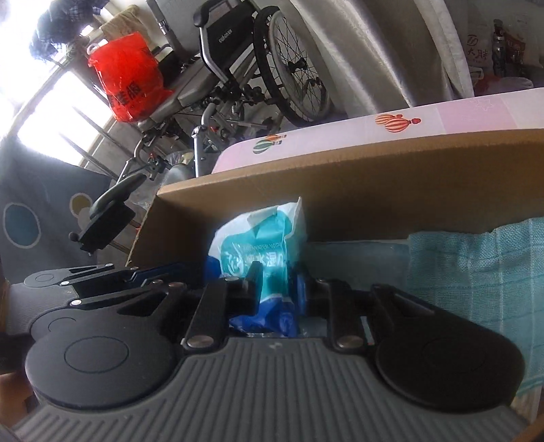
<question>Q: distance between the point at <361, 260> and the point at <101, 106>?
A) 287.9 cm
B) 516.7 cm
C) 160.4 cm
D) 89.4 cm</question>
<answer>C</answer>
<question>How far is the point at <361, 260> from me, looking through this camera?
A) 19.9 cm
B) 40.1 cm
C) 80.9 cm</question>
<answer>A</answer>
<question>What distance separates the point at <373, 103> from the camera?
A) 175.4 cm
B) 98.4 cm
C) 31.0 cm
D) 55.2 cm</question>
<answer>D</answer>
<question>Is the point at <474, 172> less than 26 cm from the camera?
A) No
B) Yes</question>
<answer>B</answer>
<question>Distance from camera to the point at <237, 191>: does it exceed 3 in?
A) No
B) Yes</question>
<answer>B</answer>
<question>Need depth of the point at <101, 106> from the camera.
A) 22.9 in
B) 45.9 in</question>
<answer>B</answer>
